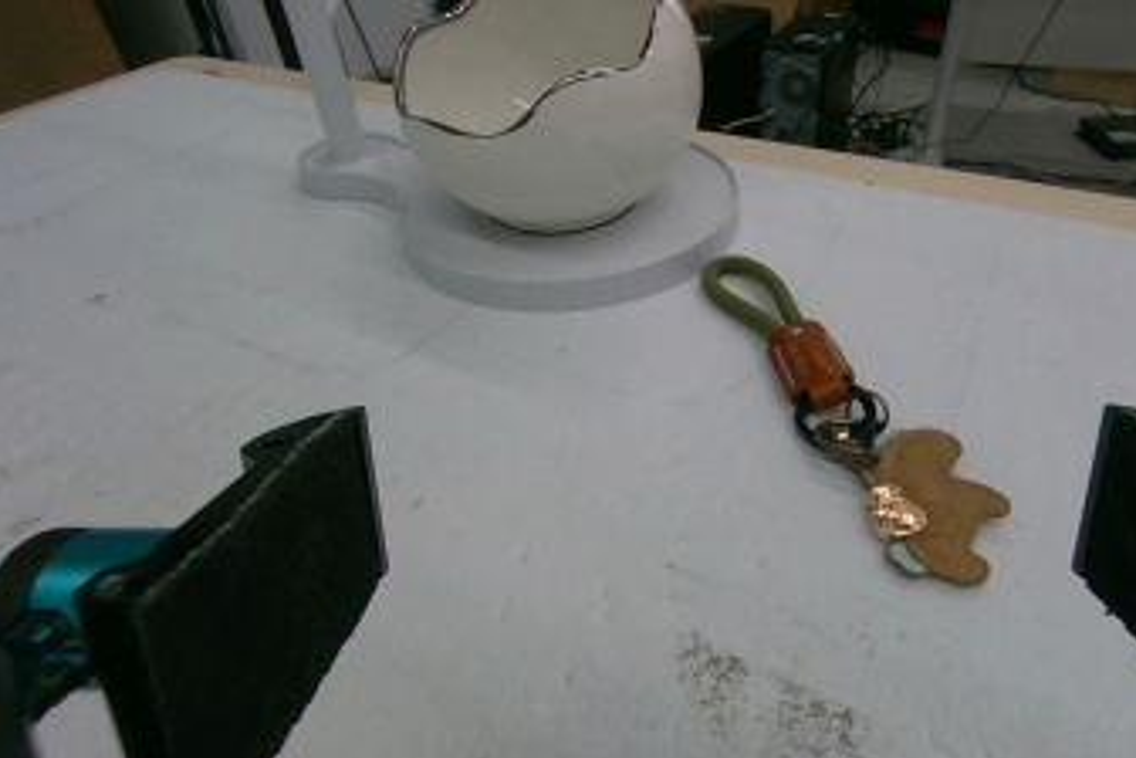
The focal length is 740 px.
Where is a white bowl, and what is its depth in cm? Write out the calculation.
Location: (603, 133)
Edge pixels: (400, 116), (694, 116)
Apparent size = 694 - 400 = 294 px
Physical size ≈ 12.1 cm
Distance from the camera = focal length · physical size / apparent size = 740 · 12.1 / 294 = 30.5 cm
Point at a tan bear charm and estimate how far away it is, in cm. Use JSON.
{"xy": [961, 502], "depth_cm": 22.2}
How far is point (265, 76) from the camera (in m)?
0.625
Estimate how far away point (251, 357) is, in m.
0.298
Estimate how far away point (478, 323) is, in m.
0.309
